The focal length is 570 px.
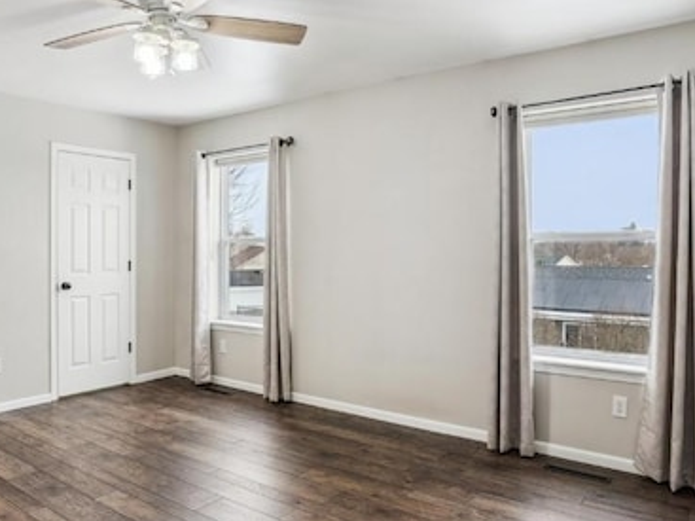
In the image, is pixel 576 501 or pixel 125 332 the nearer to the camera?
pixel 576 501

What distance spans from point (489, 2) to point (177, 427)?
3.37m

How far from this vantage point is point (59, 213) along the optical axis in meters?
4.69

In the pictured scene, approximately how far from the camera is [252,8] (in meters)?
2.91

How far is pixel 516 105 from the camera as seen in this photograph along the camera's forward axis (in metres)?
3.82

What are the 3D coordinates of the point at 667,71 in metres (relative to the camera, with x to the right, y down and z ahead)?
(1.75, -1.05, 3.41)

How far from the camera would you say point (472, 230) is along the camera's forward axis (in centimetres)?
402

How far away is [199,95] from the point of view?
4.53 meters

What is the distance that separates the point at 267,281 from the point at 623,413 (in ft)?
8.94

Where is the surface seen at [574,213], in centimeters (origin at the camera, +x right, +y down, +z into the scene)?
(139, -30, 377)

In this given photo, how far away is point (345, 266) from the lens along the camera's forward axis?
181 inches

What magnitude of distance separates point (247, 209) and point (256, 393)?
1714 mm

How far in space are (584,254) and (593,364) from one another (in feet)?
2.19

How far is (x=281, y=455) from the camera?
3597 millimetres

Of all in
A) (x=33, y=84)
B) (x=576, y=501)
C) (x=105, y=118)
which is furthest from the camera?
(x=105, y=118)

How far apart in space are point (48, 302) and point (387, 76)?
3.31m

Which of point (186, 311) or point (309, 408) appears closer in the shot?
point (309, 408)

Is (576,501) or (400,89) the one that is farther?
(400,89)

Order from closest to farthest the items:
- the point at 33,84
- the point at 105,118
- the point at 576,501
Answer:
the point at 576,501, the point at 33,84, the point at 105,118

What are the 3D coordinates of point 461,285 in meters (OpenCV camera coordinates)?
(0.75, 0.17, 4.06)

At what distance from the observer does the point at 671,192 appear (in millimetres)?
3321

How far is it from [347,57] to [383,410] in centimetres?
257

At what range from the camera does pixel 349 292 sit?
4598mm
